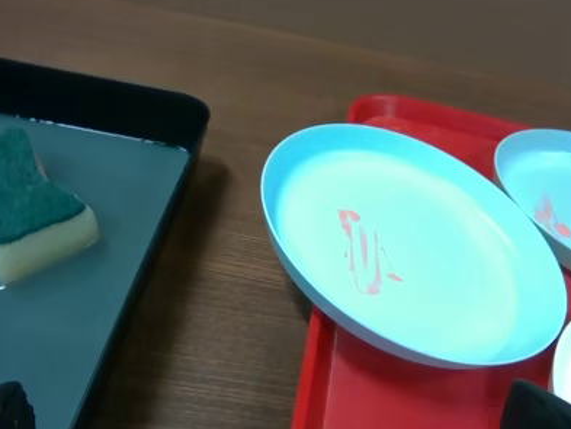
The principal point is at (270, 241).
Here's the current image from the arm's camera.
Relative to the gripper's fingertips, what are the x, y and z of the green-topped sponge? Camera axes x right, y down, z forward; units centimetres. (-11.7, -4.4, 13.7)
